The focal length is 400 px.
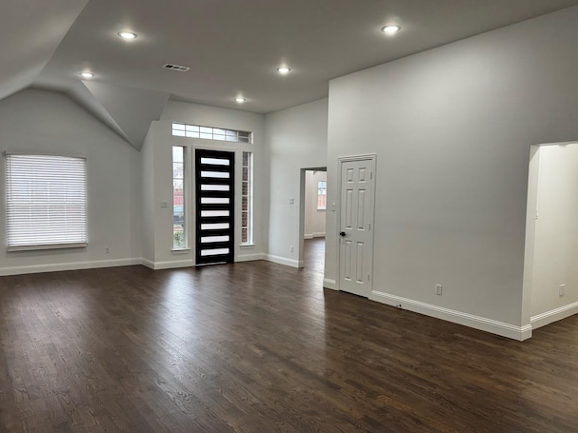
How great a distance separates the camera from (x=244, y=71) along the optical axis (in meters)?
5.68

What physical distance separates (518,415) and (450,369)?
2.31ft

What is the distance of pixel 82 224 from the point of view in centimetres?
739

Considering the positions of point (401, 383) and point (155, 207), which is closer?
point (401, 383)

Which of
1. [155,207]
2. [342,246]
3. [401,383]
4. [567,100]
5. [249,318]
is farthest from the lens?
[155,207]

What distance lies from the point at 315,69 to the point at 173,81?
7.49 feet

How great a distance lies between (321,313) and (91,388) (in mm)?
2686

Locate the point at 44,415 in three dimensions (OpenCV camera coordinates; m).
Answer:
(-1.58, 1.28, 2.55)

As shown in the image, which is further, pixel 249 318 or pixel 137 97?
pixel 137 97

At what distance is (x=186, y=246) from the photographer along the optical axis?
25.9 feet

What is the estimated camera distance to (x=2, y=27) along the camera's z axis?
9.88 feet

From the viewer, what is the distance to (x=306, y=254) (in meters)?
9.97

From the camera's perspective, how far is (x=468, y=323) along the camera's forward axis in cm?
441

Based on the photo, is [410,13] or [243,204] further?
[243,204]

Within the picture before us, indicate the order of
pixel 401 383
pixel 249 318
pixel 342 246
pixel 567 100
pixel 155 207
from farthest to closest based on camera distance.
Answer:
pixel 155 207, pixel 342 246, pixel 249 318, pixel 567 100, pixel 401 383

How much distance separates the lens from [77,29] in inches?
165

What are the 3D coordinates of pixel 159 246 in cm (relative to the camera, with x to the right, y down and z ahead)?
(-245, 56, 751)

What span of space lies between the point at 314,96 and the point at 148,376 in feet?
17.9

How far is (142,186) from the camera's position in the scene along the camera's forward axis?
785 centimetres

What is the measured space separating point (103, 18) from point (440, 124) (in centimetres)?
379

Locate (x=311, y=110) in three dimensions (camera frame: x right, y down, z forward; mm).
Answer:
(430, -1994, 7519)

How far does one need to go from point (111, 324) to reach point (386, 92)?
4.35 meters

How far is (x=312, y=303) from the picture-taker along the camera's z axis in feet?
17.5
